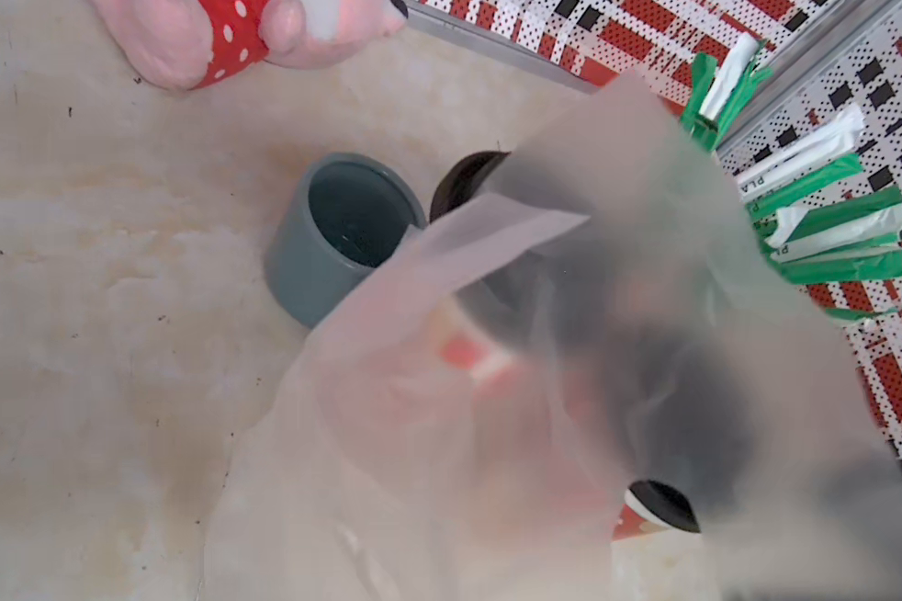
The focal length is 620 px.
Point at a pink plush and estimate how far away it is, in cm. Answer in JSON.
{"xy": [204, 5], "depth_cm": 34.4}
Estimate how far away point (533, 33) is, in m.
0.66
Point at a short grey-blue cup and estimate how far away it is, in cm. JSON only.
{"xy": [351, 215], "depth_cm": 37.9}
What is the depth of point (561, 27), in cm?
66.1
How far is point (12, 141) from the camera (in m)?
0.32
